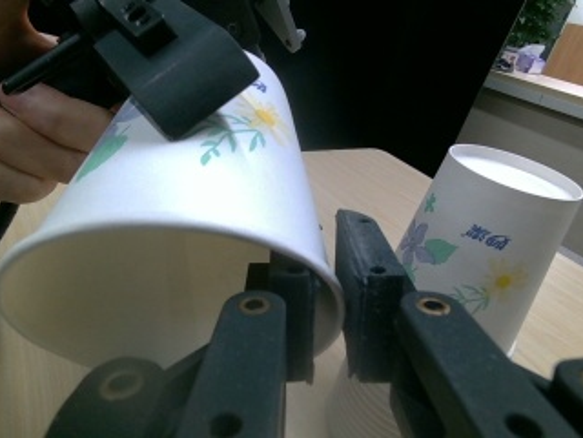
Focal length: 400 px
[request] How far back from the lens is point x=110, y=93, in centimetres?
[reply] approximately 16.5 centimetres
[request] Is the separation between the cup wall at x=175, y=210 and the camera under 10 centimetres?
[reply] yep
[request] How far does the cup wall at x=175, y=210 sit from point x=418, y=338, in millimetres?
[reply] approximately 46 millimetres
